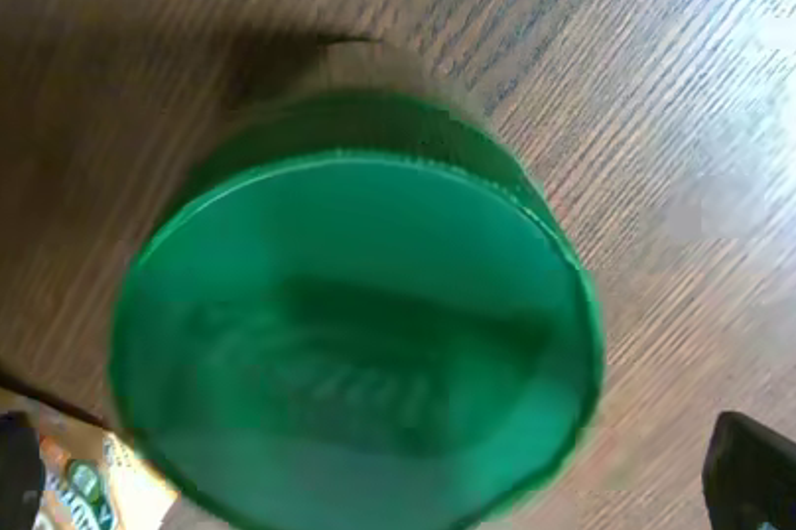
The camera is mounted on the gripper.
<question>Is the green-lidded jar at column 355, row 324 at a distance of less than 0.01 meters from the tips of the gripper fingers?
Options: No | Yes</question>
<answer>No</answer>
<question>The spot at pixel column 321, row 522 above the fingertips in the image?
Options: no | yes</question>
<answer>no</answer>
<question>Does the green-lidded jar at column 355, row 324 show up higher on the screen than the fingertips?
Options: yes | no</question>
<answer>yes</answer>
